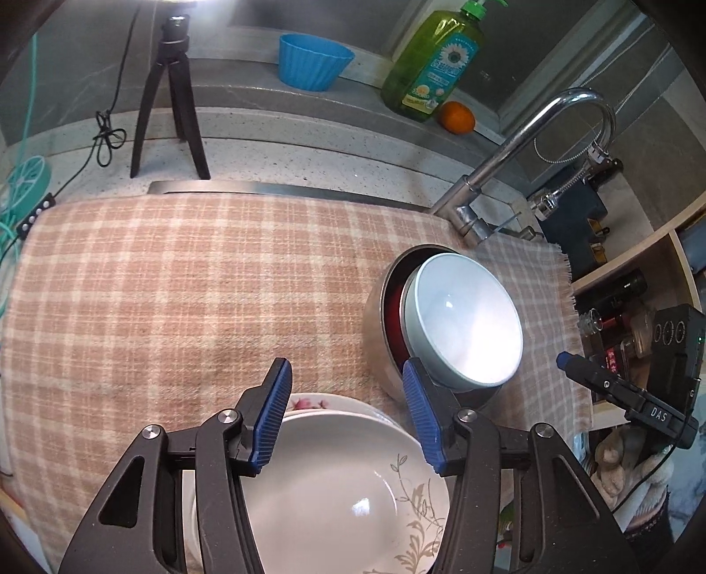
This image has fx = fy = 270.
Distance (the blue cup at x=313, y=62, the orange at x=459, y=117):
28.1 cm
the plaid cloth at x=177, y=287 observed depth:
19.9 cm
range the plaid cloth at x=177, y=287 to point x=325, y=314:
13.5 cm
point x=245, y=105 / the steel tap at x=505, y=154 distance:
35.0 cm
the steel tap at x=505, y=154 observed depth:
26.1 cm
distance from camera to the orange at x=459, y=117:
38.9 cm
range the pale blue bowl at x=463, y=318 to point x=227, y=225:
23.1 cm
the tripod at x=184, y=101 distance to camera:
18.7 cm
